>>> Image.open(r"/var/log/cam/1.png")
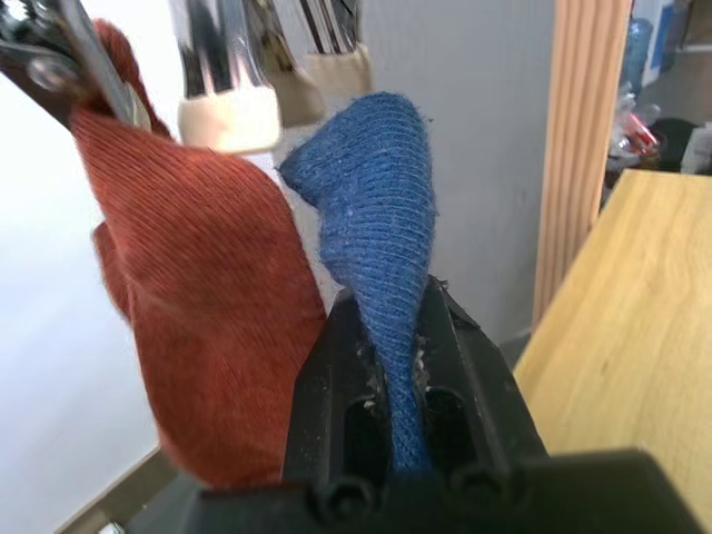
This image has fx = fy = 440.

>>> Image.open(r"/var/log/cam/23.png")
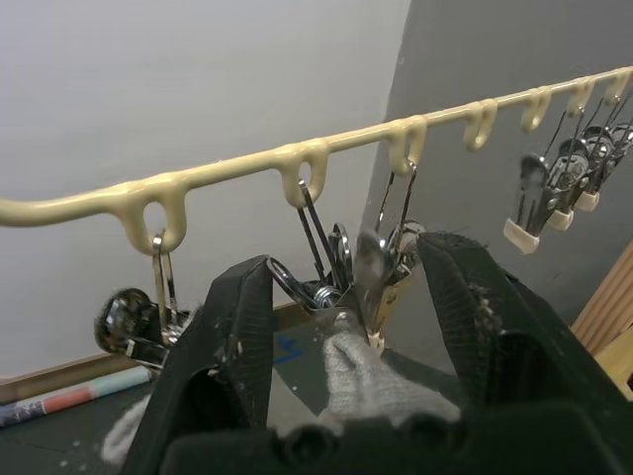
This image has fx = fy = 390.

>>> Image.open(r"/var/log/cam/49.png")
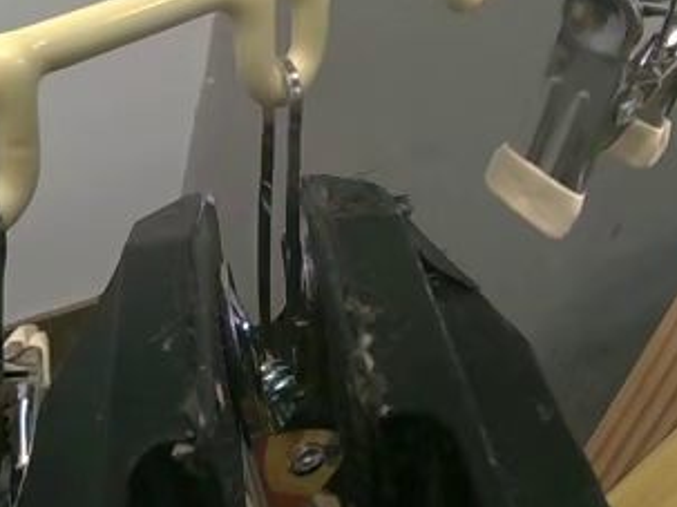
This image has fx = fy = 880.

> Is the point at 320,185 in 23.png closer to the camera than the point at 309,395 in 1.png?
No.
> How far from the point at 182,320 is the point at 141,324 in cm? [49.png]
~0.4 cm.
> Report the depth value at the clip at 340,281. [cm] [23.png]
~12.3 cm.
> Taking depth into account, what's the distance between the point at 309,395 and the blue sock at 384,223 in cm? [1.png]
~3.0 cm.
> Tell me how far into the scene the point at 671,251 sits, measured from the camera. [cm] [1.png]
~31.0 cm.
